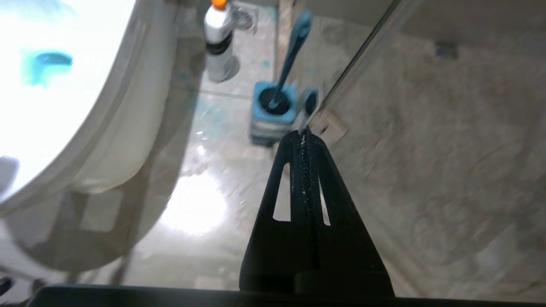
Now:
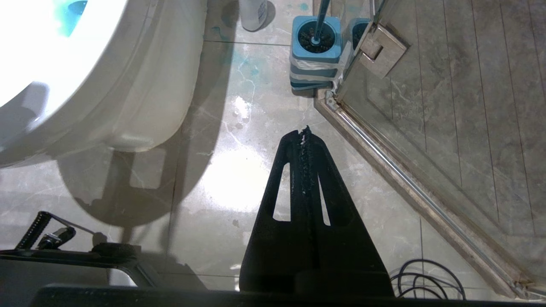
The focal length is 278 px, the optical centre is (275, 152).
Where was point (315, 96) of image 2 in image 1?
[271, 147]
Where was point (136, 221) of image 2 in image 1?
[83, 265]
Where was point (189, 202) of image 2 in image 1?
[143, 245]
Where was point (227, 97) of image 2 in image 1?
[189, 143]
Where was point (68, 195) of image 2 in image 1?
[7, 238]
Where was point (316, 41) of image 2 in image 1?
[274, 105]
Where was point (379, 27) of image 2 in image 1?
[325, 111]
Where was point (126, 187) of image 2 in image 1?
[75, 230]
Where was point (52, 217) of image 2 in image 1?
out of view
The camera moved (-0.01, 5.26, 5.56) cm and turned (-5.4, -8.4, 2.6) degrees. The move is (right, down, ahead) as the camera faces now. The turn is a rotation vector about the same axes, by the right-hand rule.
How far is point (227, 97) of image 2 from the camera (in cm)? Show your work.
Same point in image 1: (189, 143)
Lens distortion: small
Without the rotation = (189, 143) rotated by (5.4, 8.4, -2.6) degrees = (231, 120)
Shift in y = 120 - 97 = 23 px
Pixels from centre = 120 - 152 = -32 px
Depth = (focal length * move down - pixels from centre * move ahead) / shift = (278 * 5.26 - (-32) * 5.56) / 23 = (1462.28 - (-177.92)) / 23 = 1640.2 / 23 = 71.3 cm
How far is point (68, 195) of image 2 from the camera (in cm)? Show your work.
Same point in image 1: (7, 238)
Lens distortion: small
Without the rotation = (7, 238) rotated by (5.4, 8.4, -2.6) degrees = (84, 212)
Shift in y = 212 - 195 = 17 px
Pixels from centre = 212 - 152 = 60 px
Depth = (focal length * move down - pixels from centre * move ahead) / shift = (278 * 5.26 - 60 * 5.56) / 17 = (1462.28 - 333.6) / 17 = 1128.68 / 17 = 66.4 cm
